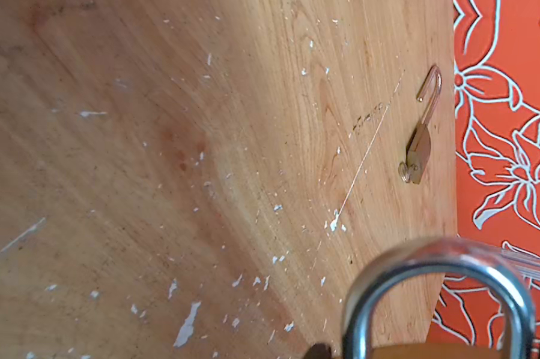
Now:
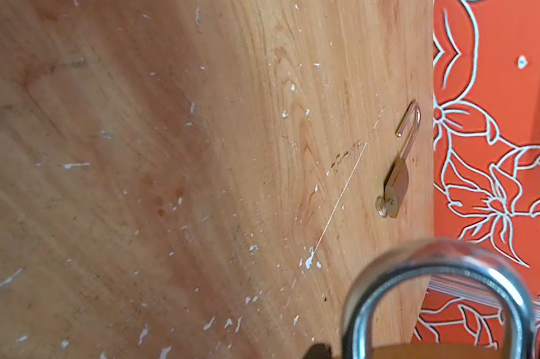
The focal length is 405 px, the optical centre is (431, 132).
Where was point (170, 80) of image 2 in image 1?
[184, 28]
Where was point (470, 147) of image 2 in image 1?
[492, 114]
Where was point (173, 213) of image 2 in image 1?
[196, 168]
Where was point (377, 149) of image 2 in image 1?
[399, 114]
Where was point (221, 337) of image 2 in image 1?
[250, 294]
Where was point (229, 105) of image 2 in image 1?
[246, 59]
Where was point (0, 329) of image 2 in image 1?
[29, 277]
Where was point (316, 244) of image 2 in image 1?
[340, 207]
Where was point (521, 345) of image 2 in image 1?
on the gripper
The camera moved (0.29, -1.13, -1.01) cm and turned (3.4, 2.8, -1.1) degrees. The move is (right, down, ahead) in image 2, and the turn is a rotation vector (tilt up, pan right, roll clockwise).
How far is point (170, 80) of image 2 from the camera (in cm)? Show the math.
Same point in image 1: (184, 28)
Lens distortion: small, but non-square pixels can throw off triangulation
Depth ≈ 17.6 cm
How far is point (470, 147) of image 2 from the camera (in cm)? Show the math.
Same point in image 1: (492, 114)
Lens distortion: small
With the camera's turn undone = (492, 114) rotated by (-3.4, -2.8, 1.1) degrees = (472, 139)
Disparity in y = 139 - 147 = -8 px, too small to triangulate
Depth ≈ 73.8 cm
